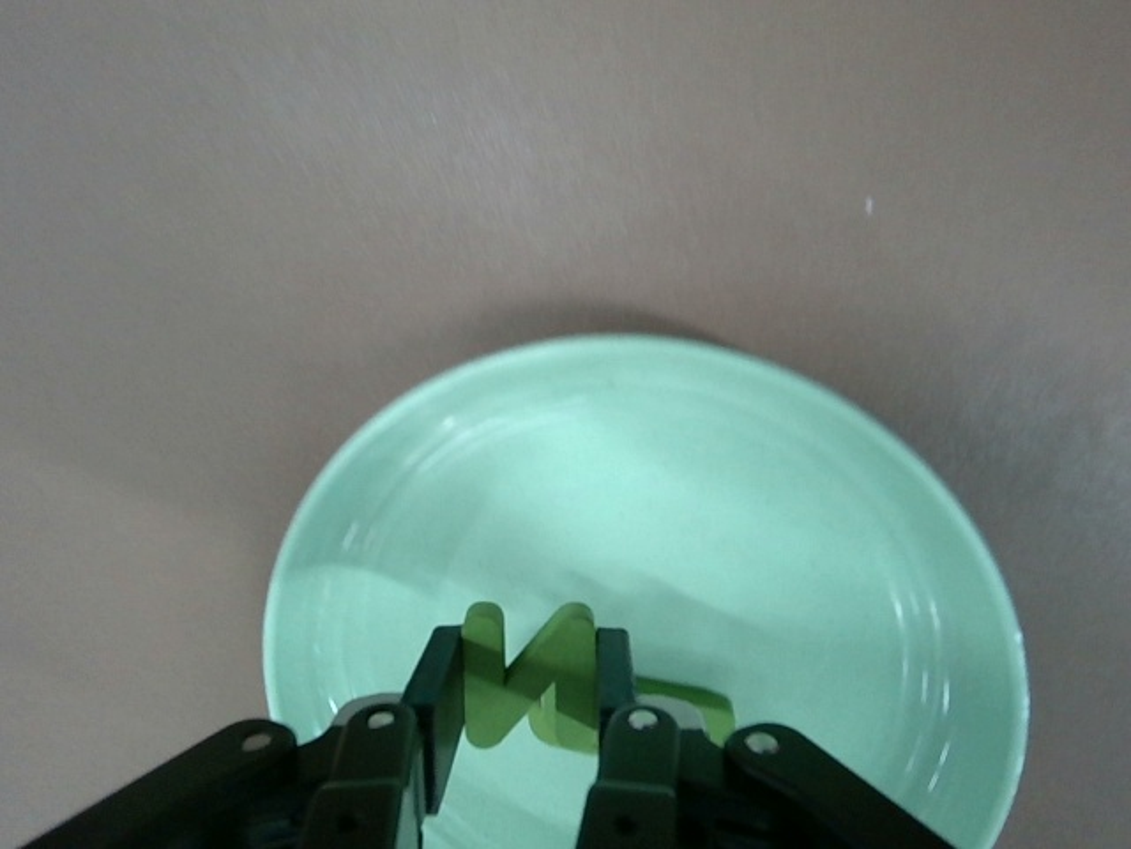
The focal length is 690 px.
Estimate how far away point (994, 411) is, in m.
0.176
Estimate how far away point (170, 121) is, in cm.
19.0
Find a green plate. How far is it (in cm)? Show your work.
Position in the image: (787, 566)
Opposite edges: (299, 508), (1017, 625)
Size in pixels = sqrt((1017 - 299)^2 + (625 - 508)^2) = 727 px
True size: about 18.0 cm
Distance from the camera = focal length * true size / size in pixels = 690 * 18.0 / 727 = 17.1 cm
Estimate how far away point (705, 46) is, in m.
0.168
